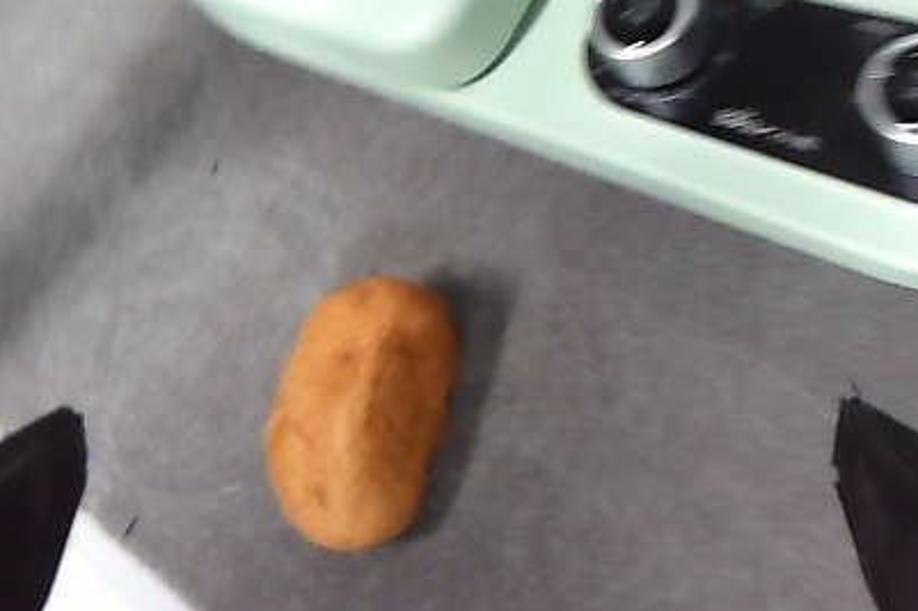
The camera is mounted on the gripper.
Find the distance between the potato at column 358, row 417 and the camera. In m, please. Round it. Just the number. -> 0.33
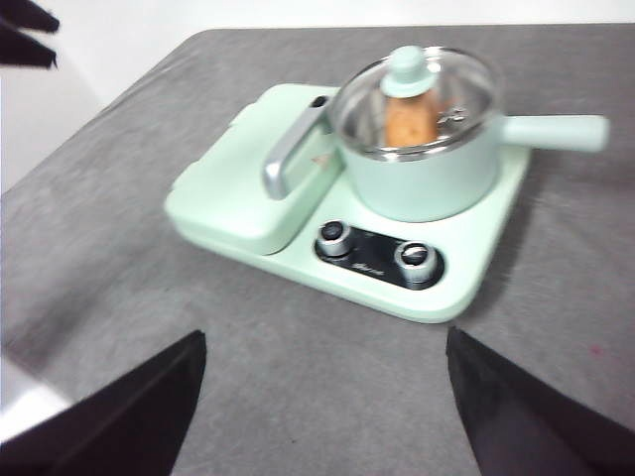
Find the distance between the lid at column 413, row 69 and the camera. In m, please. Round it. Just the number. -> 0.38
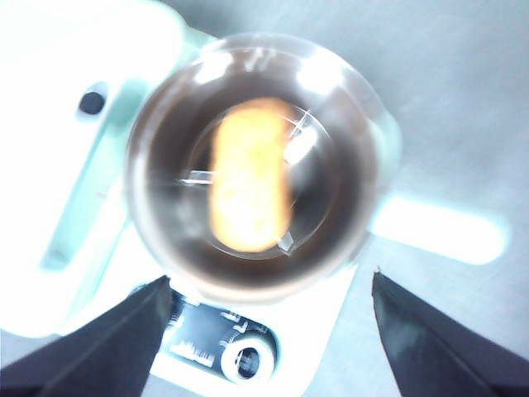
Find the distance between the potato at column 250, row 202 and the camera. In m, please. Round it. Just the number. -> 0.23
